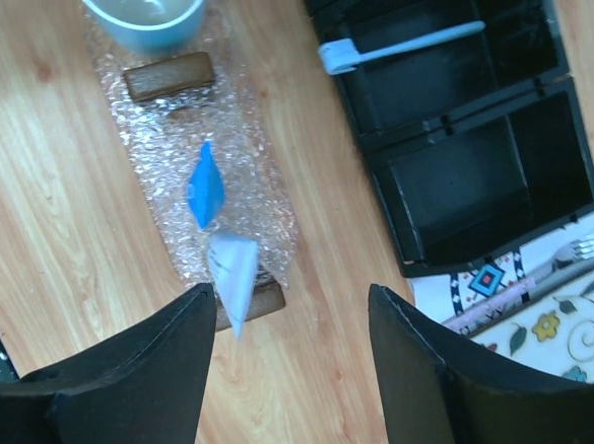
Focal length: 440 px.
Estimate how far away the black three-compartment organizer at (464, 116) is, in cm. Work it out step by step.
Physical span: about 18.2 cm
Edge pixels: (358, 145), (569, 70)
Span in pixels = sqrt((569 - 358)^2 + (145 - 70)^2) = 224 px
Distance = focal length * physical span / span in pixels = 440 * 18.2 / 224 = 35.8 cm
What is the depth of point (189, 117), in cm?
30.7
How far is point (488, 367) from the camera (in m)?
0.076
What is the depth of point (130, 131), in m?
0.298
